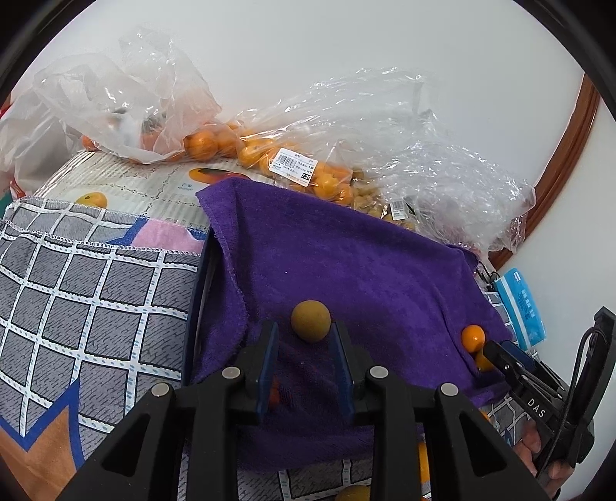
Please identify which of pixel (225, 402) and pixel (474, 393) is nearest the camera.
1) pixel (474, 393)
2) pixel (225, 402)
2
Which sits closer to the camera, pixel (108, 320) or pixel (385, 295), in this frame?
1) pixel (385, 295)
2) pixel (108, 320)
2
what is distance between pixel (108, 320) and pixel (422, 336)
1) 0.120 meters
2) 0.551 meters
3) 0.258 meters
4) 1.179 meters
3
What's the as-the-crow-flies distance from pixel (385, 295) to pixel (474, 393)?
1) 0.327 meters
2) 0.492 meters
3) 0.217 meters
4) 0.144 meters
4
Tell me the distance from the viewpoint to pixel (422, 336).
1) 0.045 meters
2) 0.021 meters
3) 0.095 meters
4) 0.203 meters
4
